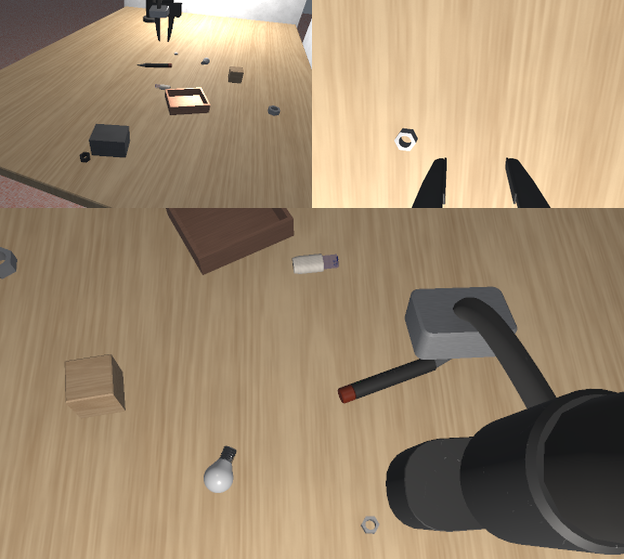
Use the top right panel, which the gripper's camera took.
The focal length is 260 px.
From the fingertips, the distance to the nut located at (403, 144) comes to 70 millimeters.
